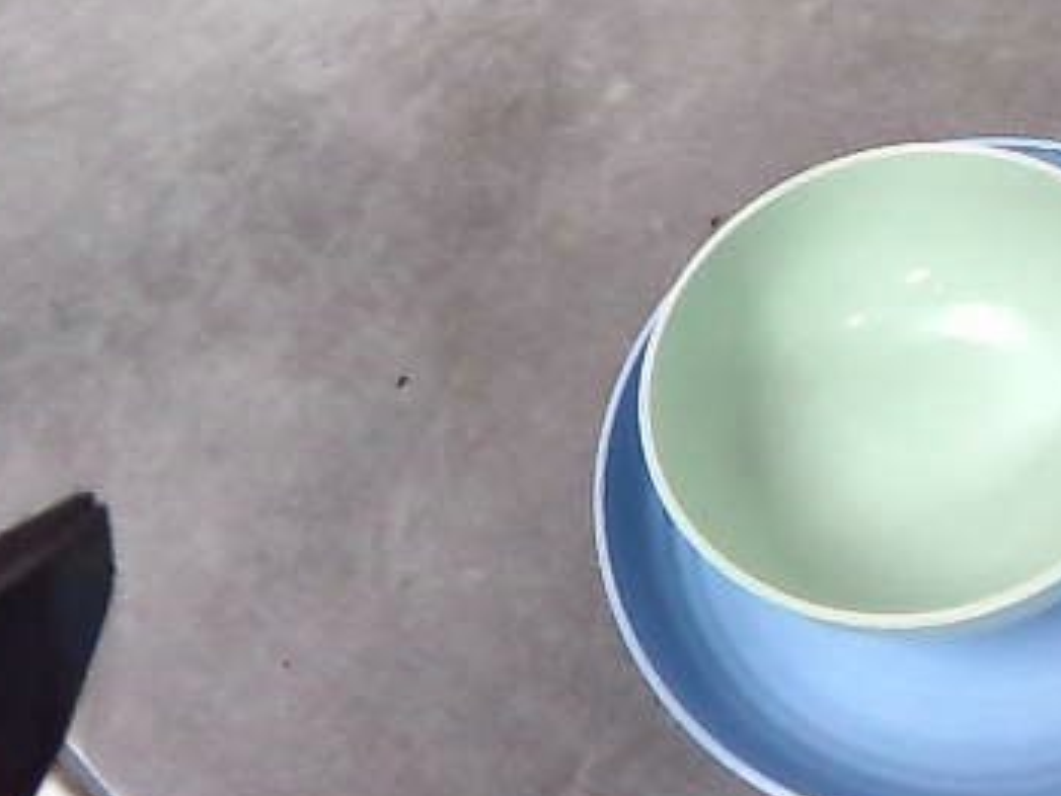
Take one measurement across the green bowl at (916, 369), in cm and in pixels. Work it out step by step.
Real size ≈ 12.7 cm
Opposite edges: (916, 147), (916, 624)
Apparent size = 624 - 147 = 477 px
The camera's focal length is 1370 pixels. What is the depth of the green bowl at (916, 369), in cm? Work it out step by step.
Depth = focal length · real size / apparent size = 1370 · 12.7 / 477 = 36.5 cm
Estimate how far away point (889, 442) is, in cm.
38.9
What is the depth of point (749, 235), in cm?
39.2
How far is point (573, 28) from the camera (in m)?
0.549
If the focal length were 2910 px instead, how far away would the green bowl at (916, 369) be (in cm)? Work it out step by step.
Depth = focal length · real size / apparent size = 2910 · 12.7 / 477 = 77.5 cm
